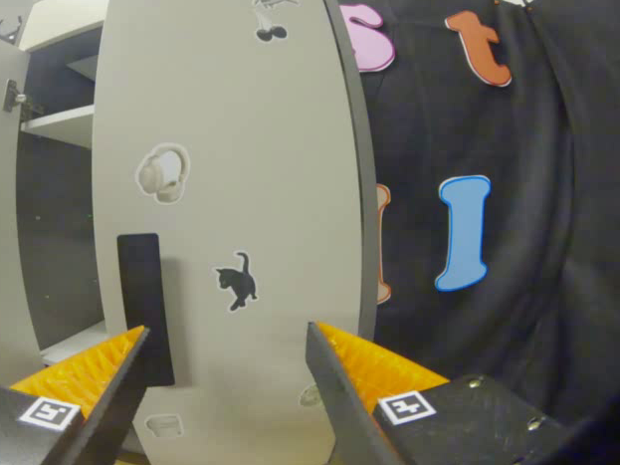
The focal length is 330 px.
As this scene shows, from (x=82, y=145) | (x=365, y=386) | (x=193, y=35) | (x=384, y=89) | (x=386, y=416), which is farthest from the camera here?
(x=384, y=89)

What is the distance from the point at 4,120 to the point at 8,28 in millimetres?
817

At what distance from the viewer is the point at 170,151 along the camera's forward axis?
250mm

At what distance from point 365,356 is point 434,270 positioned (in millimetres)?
718

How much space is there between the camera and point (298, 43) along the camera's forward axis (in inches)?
11.52

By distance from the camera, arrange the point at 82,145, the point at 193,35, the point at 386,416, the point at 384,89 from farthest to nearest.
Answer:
1. the point at 384,89
2. the point at 82,145
3. the point at 193,35
4. the point at 386,416

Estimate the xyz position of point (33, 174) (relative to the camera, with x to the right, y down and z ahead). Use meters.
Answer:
(-0.442, -0.097, 0.365)

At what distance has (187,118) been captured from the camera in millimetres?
253

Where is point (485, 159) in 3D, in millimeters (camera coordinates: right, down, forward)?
(476, -192, 737)

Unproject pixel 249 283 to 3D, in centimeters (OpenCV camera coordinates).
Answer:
(-5.6, 5.5, 29.7)

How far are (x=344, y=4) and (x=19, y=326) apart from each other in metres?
1.078

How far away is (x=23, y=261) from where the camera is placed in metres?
0.344

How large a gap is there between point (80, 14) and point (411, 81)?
2.410 ft

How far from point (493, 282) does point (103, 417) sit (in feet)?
3.081

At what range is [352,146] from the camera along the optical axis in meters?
0.331

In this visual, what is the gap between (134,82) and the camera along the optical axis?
0.735 feet

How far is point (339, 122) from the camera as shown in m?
0.322

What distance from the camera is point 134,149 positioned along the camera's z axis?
23.5 centimetres

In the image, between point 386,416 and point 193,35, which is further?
point 193,35

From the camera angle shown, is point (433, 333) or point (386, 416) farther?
point (433, 333)

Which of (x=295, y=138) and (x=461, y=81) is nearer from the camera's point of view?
(x=295, y=138)

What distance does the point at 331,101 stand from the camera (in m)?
0.316

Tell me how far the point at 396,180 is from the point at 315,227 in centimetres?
47.6
